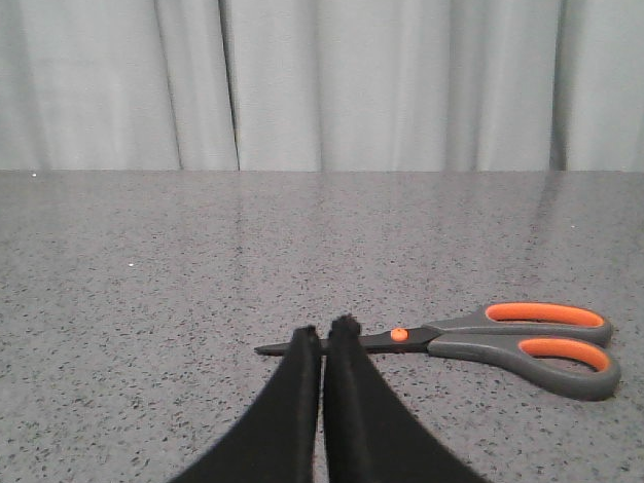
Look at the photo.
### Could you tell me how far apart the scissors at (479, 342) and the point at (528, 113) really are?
427 mm.

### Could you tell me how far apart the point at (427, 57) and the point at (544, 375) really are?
425 mm.

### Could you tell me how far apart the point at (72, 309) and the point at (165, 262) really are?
80 mm.

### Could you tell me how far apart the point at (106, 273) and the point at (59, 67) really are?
342 mm.

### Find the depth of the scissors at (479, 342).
280 mm.

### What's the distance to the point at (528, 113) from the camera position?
614 mm.

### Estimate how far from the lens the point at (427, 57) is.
577 mm.

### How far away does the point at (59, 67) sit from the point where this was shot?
589 mm.

